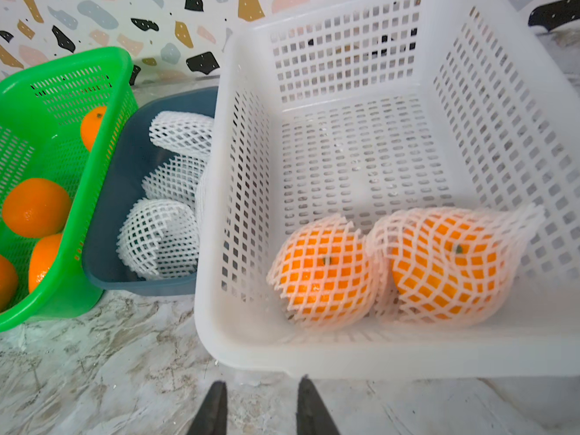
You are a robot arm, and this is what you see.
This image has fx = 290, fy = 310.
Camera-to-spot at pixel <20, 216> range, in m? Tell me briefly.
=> The spot at pixel <20, 216> sits about 0.328 m away.
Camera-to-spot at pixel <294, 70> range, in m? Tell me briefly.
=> The spot at pixel <294, 70> sits about 0.376 m away.
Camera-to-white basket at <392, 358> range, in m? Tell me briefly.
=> The white basket at <392, 358> sits about 0.161 m away.
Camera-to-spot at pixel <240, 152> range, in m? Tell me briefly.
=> The spot at pixel <240, 152> sits about 0.288 m away.
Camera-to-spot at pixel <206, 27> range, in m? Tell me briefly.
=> The spot at pixel <206, 27> sits about 0.466 m away.
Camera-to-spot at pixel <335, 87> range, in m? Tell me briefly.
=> The spot at pixel <335, 87> sits about 0.391 m away.
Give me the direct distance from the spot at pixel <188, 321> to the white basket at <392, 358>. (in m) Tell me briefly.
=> The distance is about 0.212 m.
